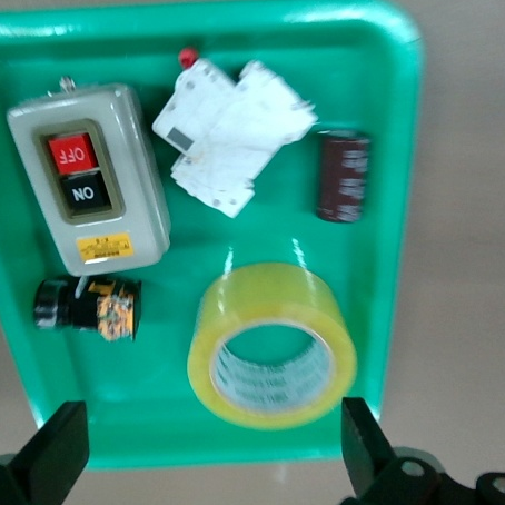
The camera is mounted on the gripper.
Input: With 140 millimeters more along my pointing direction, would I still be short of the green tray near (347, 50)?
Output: no
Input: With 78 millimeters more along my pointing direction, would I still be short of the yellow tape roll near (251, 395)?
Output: yes
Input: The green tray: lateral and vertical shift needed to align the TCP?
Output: right: 69 millimeters, then up: 164 millimeters
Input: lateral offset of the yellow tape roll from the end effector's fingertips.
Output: right: 16 millimeters
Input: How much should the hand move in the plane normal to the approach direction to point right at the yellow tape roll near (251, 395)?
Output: right: 16 millimeters, then down: 61 millimeters
